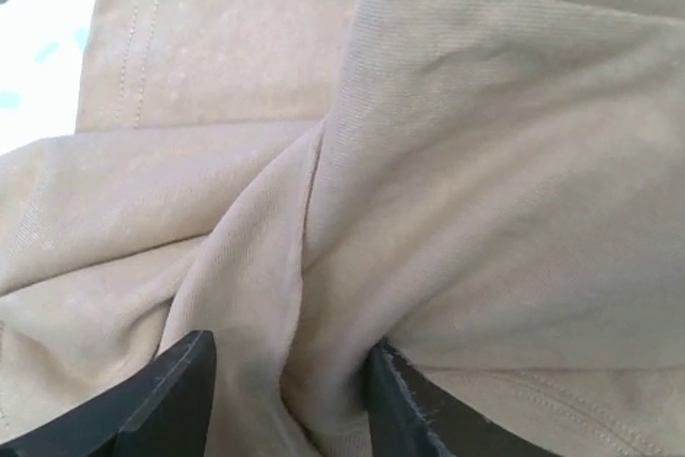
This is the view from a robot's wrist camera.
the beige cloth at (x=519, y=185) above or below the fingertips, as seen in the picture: Above.
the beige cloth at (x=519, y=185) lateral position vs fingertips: 5 centimeters to the right.
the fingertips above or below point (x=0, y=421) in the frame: Above.
